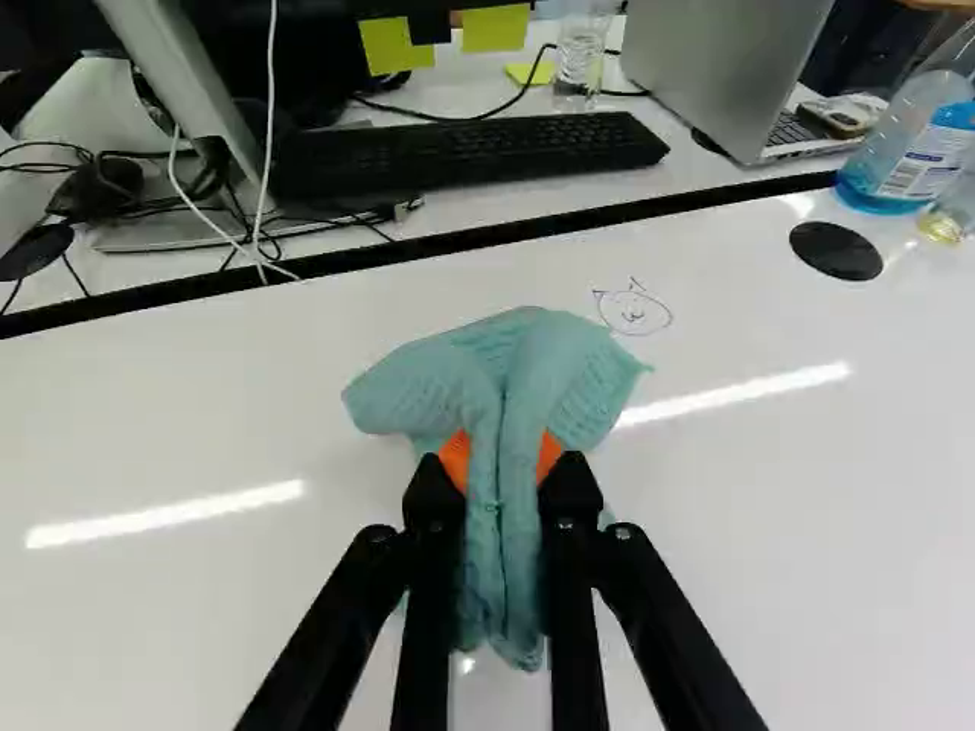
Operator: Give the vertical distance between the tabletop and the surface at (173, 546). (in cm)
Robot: 0.0 cm
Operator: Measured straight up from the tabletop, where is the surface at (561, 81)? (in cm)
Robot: 4.4 cm
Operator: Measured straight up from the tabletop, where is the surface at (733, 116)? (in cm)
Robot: 4.8 cm
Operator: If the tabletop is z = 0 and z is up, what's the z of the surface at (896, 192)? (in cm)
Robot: 3.0 cm
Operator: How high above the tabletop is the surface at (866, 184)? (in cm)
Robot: 2.7 cm
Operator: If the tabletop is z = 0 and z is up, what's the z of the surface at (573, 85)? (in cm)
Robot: 4.1 cm
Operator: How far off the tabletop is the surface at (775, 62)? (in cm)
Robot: 10.8 cm
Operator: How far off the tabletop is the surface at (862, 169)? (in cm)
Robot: 3.5 cm
